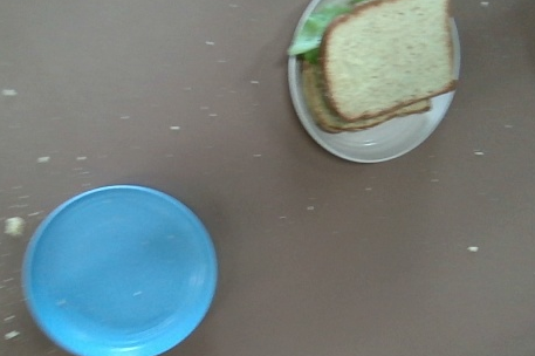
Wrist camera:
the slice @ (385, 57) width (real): 13.5 centimeters
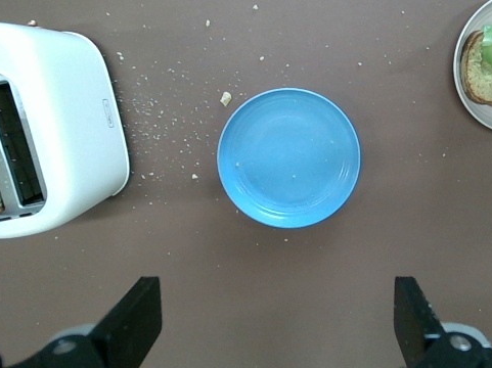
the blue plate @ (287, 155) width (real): 19.8 centimeters
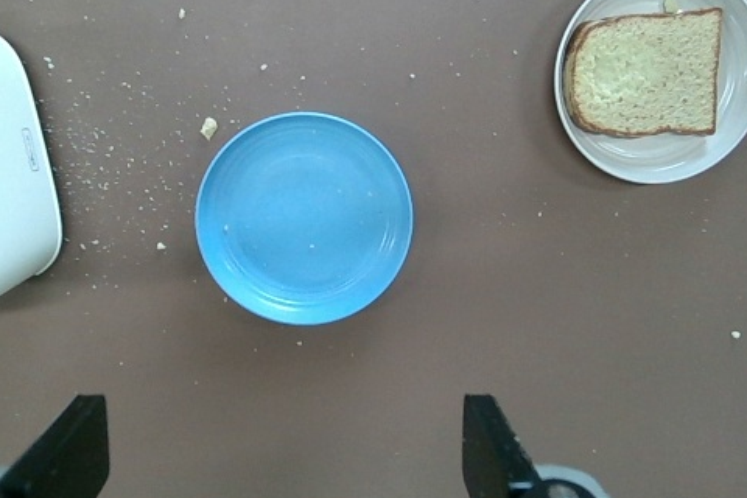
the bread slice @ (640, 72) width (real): 14.2 centimeters
